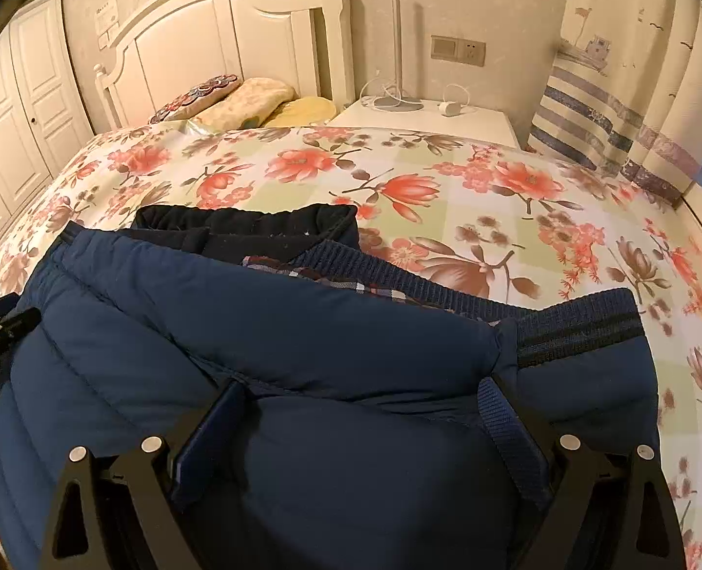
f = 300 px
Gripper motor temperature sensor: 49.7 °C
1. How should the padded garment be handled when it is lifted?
It should be gripped firmly by its fabric and lifted slowly so that it does not snag or tear.
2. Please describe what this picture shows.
The picture shows two gripper devices holding a dark blue padded garment above a bed with a floral cover, in a bedroom with a white headboard, a bedside table and curtains.
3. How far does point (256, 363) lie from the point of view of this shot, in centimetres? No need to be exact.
11
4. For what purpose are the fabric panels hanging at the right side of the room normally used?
They are curtains, which are normally used to block light and provide privacy.
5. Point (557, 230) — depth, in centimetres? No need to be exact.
20
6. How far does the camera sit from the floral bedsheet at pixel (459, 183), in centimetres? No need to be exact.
25
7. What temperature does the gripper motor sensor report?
49.7 °C.
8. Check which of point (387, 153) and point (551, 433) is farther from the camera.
point (387, 153)
